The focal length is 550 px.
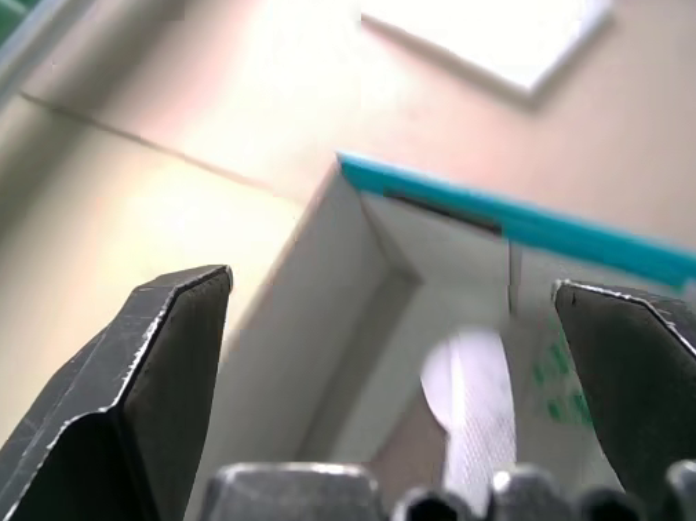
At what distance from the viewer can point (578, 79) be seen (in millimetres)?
291

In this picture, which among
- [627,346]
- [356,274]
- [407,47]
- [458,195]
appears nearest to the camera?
[627,346]

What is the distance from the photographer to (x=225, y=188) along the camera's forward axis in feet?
1.05

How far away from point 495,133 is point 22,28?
263mm

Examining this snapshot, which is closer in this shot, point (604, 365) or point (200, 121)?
point (604, 365)

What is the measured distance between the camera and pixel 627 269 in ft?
0.56

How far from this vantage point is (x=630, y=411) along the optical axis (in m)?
0.08

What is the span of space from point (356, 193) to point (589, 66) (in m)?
0.16

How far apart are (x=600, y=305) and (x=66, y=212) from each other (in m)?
0.34

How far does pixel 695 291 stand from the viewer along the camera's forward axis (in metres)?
0.16

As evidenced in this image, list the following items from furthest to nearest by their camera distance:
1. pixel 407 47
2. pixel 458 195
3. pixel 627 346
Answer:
pixel 407 47, pixel 458 195, pixel 627 346

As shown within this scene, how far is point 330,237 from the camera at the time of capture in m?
0.22

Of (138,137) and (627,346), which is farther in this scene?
(138,137)

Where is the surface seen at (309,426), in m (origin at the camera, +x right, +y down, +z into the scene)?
(-0.018, 0.077, 0.253)

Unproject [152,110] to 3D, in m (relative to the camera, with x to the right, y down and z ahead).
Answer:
(-0.130, -0.099, 0.363)

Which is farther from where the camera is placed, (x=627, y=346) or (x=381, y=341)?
(x=381, y=341)

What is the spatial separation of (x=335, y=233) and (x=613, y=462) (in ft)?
0.51

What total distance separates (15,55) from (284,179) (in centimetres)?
15.8

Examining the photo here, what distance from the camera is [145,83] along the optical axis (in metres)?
0.38

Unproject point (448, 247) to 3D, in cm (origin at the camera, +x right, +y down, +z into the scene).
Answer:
(4.1, -0.5, 22.1)

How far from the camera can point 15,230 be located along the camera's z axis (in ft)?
1.15

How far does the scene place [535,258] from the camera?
19.4 cm
